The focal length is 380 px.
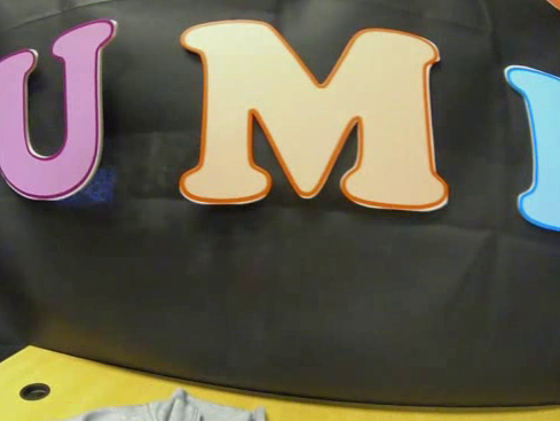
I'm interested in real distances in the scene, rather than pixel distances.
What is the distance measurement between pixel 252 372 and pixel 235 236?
245mm

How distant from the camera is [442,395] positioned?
0.488 m

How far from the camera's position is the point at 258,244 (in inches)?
20.04

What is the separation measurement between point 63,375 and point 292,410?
40.9 cm

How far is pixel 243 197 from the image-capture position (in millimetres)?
502

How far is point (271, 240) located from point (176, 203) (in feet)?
0.485

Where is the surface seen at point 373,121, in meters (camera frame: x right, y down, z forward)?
(0.132, -0.146, 0.491)

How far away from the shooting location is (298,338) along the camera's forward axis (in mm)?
511

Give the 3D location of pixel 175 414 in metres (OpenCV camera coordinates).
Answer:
(-0.138, 0.310, 0.410)

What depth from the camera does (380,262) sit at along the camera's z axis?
1.625ft

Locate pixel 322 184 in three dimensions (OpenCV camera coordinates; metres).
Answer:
(0.057, -0.042, 0.496)

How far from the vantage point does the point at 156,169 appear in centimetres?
50.9

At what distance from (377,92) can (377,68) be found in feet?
0.150

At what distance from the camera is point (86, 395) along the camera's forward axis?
456mm

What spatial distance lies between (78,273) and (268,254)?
0.320m

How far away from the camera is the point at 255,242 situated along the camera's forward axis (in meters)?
0.509

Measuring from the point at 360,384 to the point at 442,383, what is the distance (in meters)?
0.140

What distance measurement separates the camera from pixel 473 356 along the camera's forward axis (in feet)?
1.573
